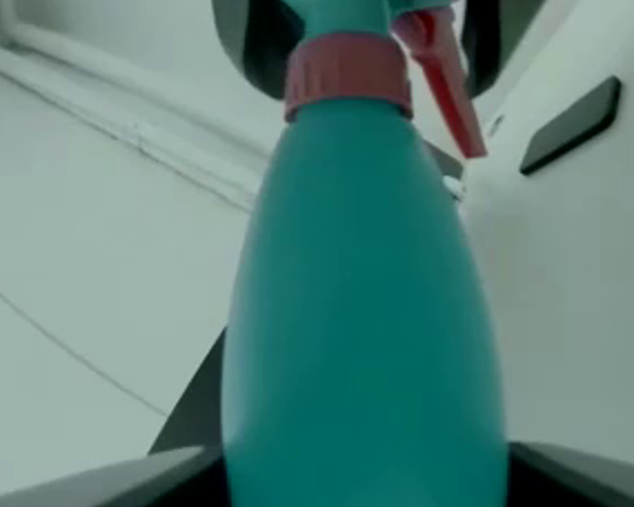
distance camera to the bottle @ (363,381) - 6.6cm
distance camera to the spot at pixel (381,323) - 6.8cm
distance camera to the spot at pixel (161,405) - 54.0cm
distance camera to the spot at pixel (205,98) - 97.0cm
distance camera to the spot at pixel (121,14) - 90.2cm
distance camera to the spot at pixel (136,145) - 86.0cm
